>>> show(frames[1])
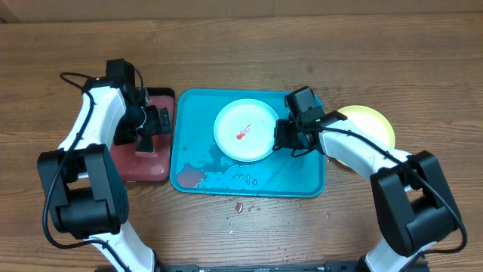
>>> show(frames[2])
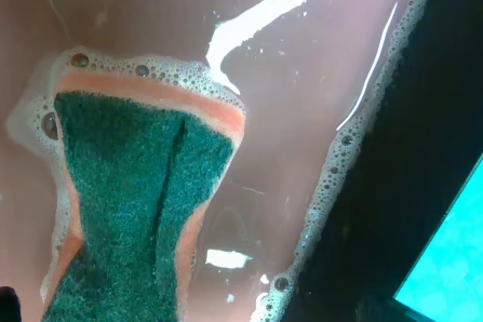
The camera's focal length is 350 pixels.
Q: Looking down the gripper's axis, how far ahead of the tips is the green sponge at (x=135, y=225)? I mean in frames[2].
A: 8 mm ahead.
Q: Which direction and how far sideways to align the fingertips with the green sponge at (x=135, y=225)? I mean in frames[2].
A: Maybe 14 mm left.
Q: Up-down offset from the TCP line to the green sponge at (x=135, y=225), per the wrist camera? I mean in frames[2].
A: Nudge it 21 mm up.
